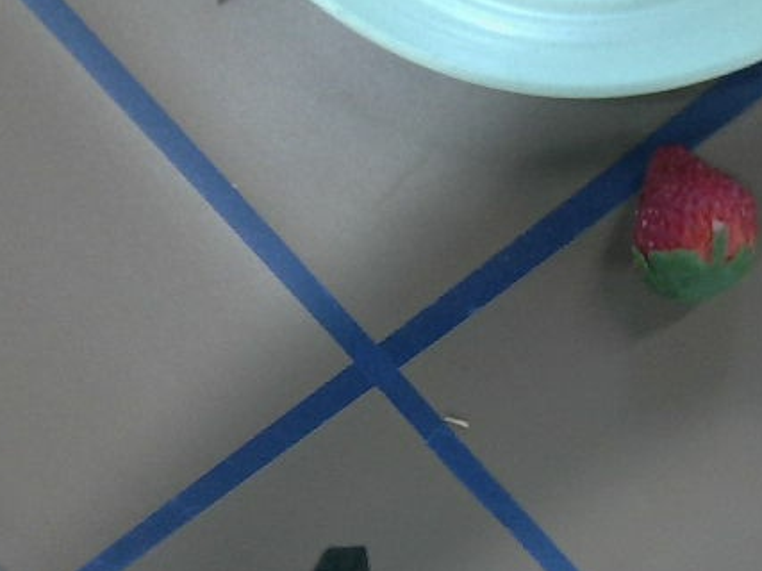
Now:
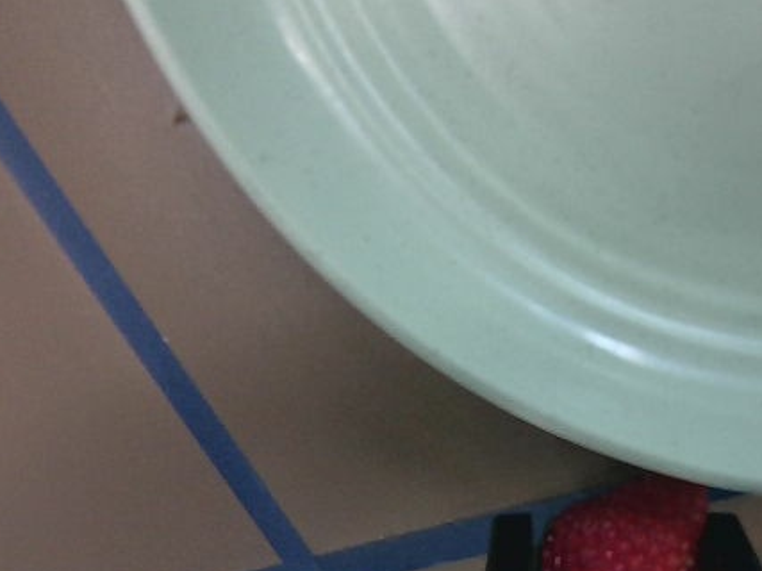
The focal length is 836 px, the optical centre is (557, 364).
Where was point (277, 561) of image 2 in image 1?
[350, 361]
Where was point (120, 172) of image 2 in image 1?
[184, 56]
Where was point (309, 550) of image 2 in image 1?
[373, 340]
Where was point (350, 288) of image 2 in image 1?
[371, 32]
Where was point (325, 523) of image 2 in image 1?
[381, 309]
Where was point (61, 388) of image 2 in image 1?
[158, 262]
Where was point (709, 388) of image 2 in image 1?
[620, 44]
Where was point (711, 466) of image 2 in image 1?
[633, 84]
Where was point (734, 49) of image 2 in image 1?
out of view
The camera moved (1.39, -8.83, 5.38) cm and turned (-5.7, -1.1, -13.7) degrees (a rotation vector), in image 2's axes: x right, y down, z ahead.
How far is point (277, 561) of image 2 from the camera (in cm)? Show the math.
Match in image 1: (350, 361)
Lens distortion: small
With the camera's turn undone = (350, 361) rotated by (5.7, 1.1, 13.7) degrees = (382, 231)
Parallax in y = 231 - 561 = -330 px
Pixels from centre = 231 - 364 = -133 px
Depth = (focal length * move down - pixels from centre * move ahead) / parallax = (836 * (-8.83) - (-133) * 5.38) / (-330) = (-7381.88 - (-715.54)) / (-330) = -6666.34 / (-330) = 20.2 cm
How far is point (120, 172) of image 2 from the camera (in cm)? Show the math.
Match in image 1: (184, 56)
Lens distortion: small
With the camera's turn undone = (184, 56) rotated by (5.7, 1.1, 13.7) degrees = (282, -122)
Parallax in y = -122 - 172 = -294 px
Pixels from centre = -122 - 364 = -486 px
Depth = (focal length * move down - pixels from centre * move ahead) / parallax = (836 * (-8.83) - (-486) * 5.38) / (-294) = (-7381.88 - (-2614.68)) / (-294) = -4767.2 / (-294) = 16.2 cm
